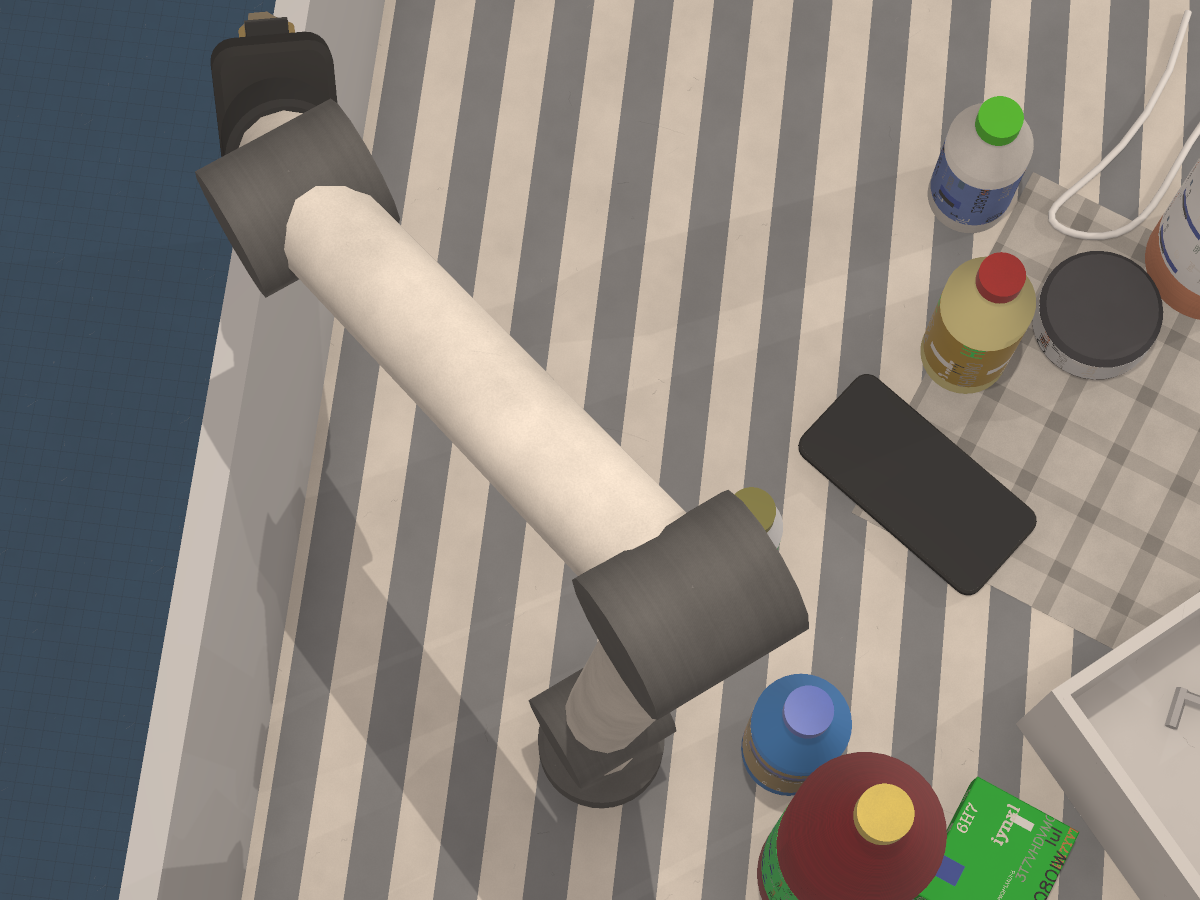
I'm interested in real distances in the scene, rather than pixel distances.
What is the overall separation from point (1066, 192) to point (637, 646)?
87.7cm

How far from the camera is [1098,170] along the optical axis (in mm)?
1613

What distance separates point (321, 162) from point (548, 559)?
1.973 feet

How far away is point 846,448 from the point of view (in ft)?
5.084

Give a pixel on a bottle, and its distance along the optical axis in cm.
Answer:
[855,834], 119.8 cm

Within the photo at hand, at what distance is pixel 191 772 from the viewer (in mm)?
1249

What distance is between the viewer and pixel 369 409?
156.4cm

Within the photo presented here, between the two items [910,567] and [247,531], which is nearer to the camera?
[247,531]

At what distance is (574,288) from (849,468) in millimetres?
231

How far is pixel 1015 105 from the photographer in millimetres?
1489

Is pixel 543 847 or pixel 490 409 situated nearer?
pixel 490 409

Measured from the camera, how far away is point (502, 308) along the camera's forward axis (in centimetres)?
158.6

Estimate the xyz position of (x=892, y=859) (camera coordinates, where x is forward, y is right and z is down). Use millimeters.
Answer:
(1207, 156, 218)

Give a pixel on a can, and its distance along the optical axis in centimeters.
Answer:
(1097,315), 155.0 centimeters

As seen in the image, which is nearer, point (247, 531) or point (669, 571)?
point (669, 571)

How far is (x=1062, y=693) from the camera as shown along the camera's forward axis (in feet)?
4.558

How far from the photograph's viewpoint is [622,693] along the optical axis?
40.36 inches

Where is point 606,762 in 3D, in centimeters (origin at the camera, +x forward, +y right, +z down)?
(136.2, 0.4, 18.8)

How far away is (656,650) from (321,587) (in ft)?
2.382
